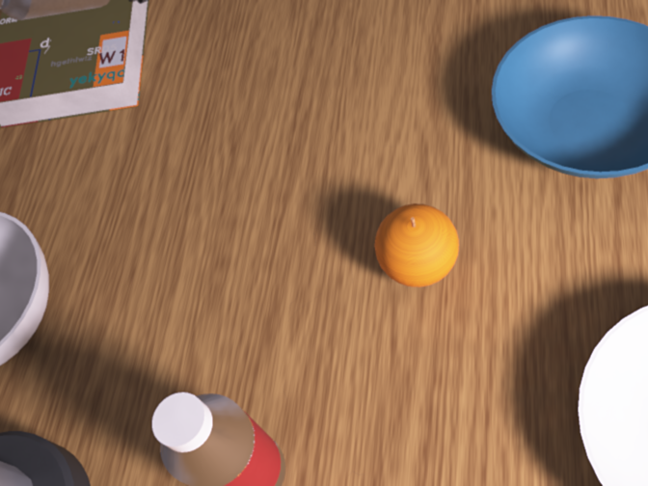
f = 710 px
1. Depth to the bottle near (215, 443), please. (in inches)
Approximately 16.2 inches.
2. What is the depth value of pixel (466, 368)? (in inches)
About 20.6 inches.
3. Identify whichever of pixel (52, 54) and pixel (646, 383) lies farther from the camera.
I think pixel (52, 54).
